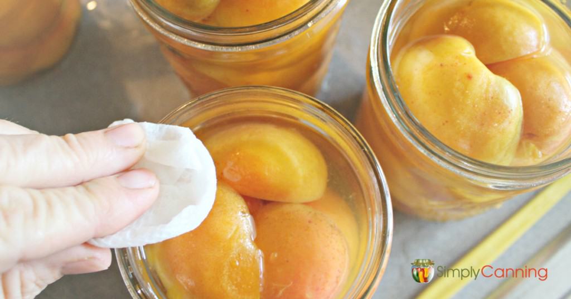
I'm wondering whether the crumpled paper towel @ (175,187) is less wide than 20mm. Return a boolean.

false

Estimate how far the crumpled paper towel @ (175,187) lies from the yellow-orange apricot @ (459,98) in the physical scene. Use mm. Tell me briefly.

Taking depth into account, the yellow-orange apricot @ (459,98) and the crumpled paper towel @ (175,187) are 101mm apart.

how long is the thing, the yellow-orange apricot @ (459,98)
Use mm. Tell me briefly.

The longest side of the yellow-orange apricot @ (459,98) is approximately 51mm.

